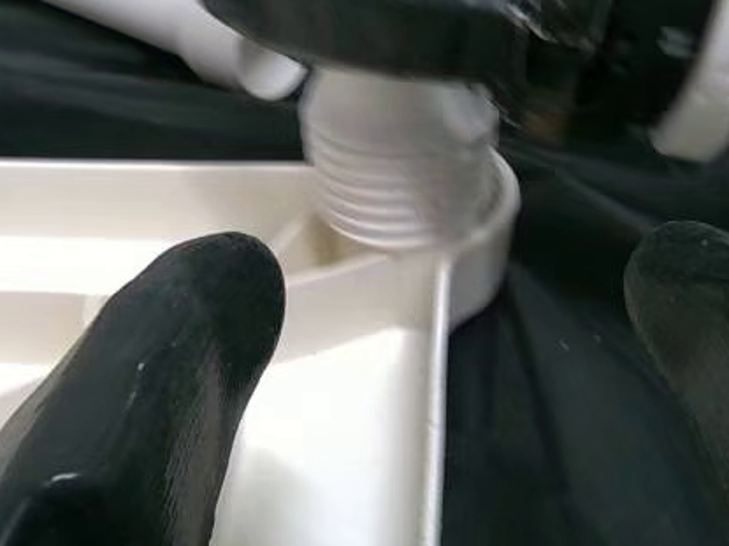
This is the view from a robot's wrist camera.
Question: Relative to point x=362, y=543, how far back does point x=524, y=316 sit? I need it in cm. Tell me briefly.
Answer: Around 4.7 cm, I think.

Question: How far off is point x=424, y=199 from whoever took this picture? I need it in cm. Answer in a sentence.
Answer: It's about 17.3 cm away.

Question: Work out how far point x=424, y=199 is from point x=380, y=334. I need it in cm. Answer in a sentence.
Answer: It's about 3.8 cm.

Question: Kindly provide the distance between point x=313, y=408 and point x=362, y=543. I need it in cm. Tell me briefly.
Answer: Approximately 3.5 cm.

